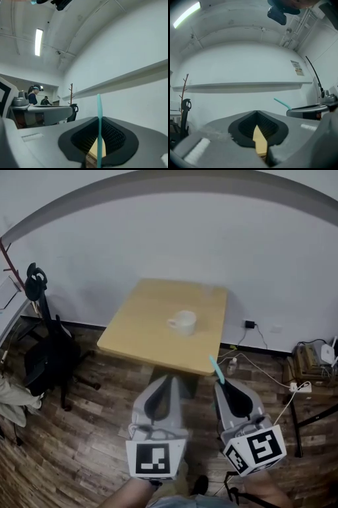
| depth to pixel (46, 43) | 2.31 m |
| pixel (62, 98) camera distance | 3.12 m |
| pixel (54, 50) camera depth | 2.62 m |
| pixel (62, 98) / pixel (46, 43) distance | 2.46 m |
